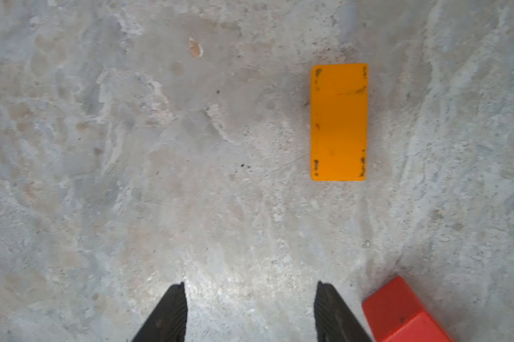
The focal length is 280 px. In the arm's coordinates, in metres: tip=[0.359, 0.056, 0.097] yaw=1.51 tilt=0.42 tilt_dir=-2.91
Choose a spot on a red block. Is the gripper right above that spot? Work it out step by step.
Red block: pixel (412, 331)
Where the gripper would land: (263, 217)
Offset right in the image ≈ 0.078 m
Offset up in the image ≈ -0.042 m
Image right, in the arm's axes = (cos(yaw), sin(yaw)) = (cos(1.51), sin(1.51)) = (0.061, 0.998)
Image up, in the arm's axes = (-sin(yaw), cos(yaw)) = (-0.998, 0.061)
Move = offset right × image right + offset up × image up = 0.078 × (0.061, 0.998) + (-0.042) × (-0.998, 0.061) = (0.047, 0.075) m
New position = tip + move = (0.359, 0.056) + (0.047, 0.075) = (0.406, 0.131) m
Length of the move = √(0.047² + 0.075²) = 0.089 m
Lined up (within 0.02 m)? 0.089 ≥ 0.02, so no
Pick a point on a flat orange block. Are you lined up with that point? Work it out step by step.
Flat orange block: pixel (339, 121)
Where the gripper would land: (263, 217)
Offset right in the image ≈ 0.041 m
Offset up in the image ≈ 0.056 m
Image right, in the arm's axes = (cos(yaw), sin(yaw)) = (cos(1.51), sin(1.51)) = (0.061, 0.998)
Image up, in the arm's axes = (-sin(yaw), cos(yaw)) = (-0.998, 0.061)
Move = offset right × image right + offset up × image up = 0.041 × (0.061, 0.998) + 0.056 × (-0.998, 0.061) = (-0.053, 0.044) m
New position = tip + move = (0.359, 0.056) + (-0.053, 0.044) = (0.306, 0.100) m
Length of the move = √((-0.053)² + 0.044²) = 0.069 m
Lined up (within 0.02 m)? 0.069 ≥ 0.02, so no
